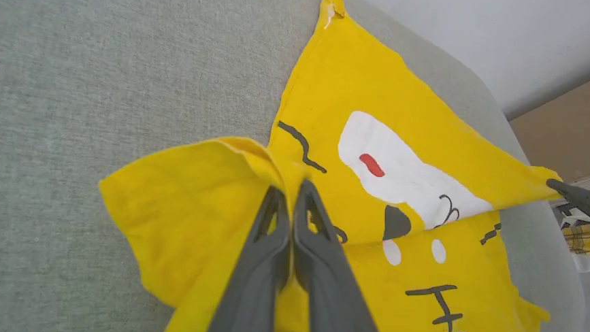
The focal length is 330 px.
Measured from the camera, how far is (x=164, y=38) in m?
0.195

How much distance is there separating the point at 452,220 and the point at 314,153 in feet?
0.465

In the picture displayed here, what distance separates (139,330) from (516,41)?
96.3 cm

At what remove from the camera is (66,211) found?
0.458 feet

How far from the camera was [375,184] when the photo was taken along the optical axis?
0.790 ft

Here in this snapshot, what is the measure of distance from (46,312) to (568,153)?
1180mm

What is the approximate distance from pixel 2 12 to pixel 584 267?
165.8cm

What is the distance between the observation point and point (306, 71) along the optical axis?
0.256 metres

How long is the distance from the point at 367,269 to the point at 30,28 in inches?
8.63

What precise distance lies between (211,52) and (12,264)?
0.147m

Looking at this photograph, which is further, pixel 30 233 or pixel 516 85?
pixel 516 85

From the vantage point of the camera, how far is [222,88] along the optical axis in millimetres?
204

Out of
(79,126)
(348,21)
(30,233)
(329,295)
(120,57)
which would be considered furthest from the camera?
(348,21)

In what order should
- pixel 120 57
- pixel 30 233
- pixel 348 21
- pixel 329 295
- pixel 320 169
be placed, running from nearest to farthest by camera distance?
1. pixel 329 295
2. pixel 30 233
3. pixel 120 57
4. pixel 320 169
5. pixel 348 21

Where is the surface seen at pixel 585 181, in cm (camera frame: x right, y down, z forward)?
(81.9, 4.5, 91.2)

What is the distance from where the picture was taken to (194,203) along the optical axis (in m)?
0.118

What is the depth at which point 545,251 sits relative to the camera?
1.428ft

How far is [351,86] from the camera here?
28.2 cm

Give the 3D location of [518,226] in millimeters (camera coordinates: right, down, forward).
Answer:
(268, 74, 400)

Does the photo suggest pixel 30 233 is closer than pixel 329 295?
No

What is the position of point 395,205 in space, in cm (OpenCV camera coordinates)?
(7.1, 2.8, 24.0)

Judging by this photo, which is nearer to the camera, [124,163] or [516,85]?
[124,163]

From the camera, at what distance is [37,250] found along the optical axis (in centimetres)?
13.1
